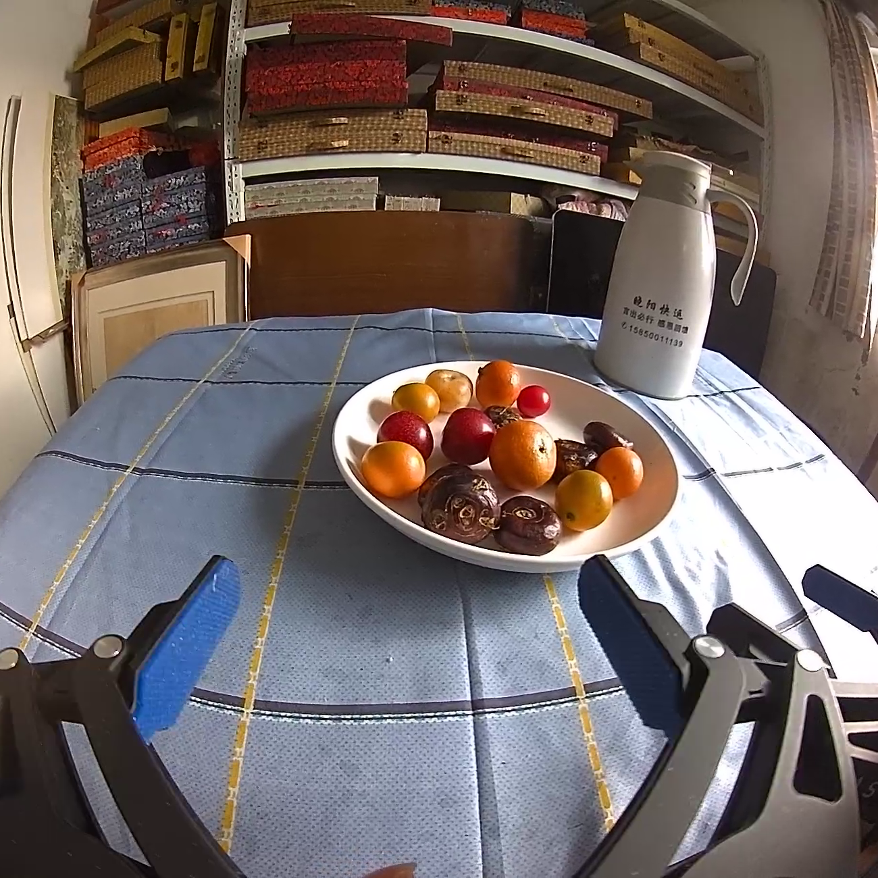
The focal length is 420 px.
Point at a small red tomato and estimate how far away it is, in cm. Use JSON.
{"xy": [408, 428], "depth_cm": 27.9}
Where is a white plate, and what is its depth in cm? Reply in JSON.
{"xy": [633, 523], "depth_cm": 24.0}
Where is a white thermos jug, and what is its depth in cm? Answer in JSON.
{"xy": [659, 297], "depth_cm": 38.1}
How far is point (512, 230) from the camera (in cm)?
106.7
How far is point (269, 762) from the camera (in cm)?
13.3
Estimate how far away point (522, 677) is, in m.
0.173
